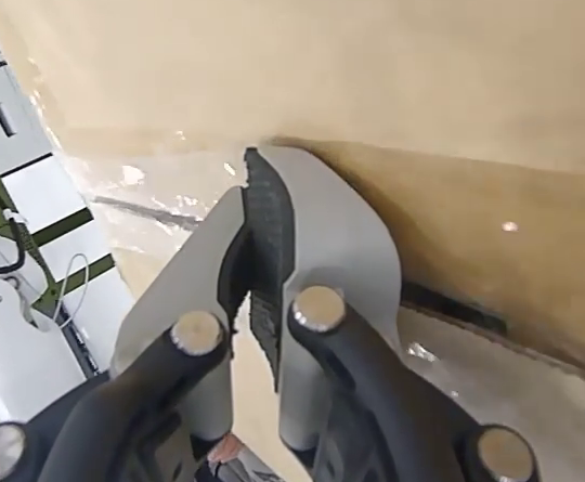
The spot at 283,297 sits 10.3 cm from the camera.
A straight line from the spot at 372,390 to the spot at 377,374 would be 0.3 cm long.
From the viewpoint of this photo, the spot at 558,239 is 8.2 cm away.
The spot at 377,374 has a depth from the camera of 8.0 cm.
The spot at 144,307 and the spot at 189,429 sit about 2.3 cm from each other.
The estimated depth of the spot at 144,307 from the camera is 9.3 cm.
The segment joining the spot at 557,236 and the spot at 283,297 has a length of 5.0 cm.
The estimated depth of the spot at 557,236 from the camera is 8.2 cm.
